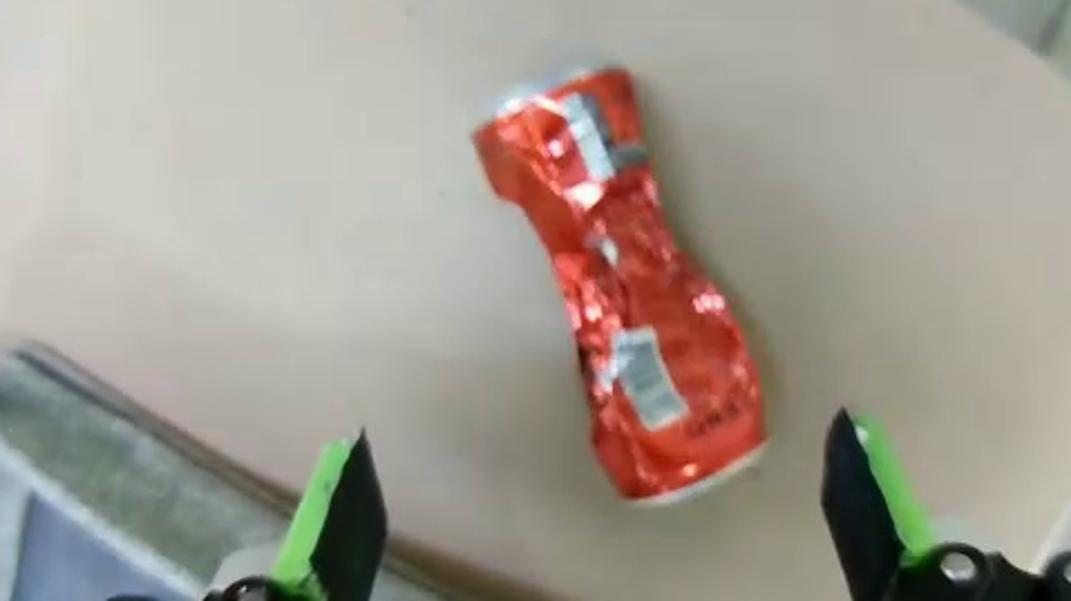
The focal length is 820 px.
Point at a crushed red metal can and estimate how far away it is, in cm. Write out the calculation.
Position in the image: (624, 313)
Edges: (549, 88), (705, 483)
Size in pixels = √((705 - 549)² + (483 - 88)²) = 425 px
Physical size ≈ 11.7 cm
Depth = focal length · physical size / size in pixels = 820 · 11.7 / 425 = 22.6 cm
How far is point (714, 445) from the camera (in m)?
0.220
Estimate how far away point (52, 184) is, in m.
0.269
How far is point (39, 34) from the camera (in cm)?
26.7
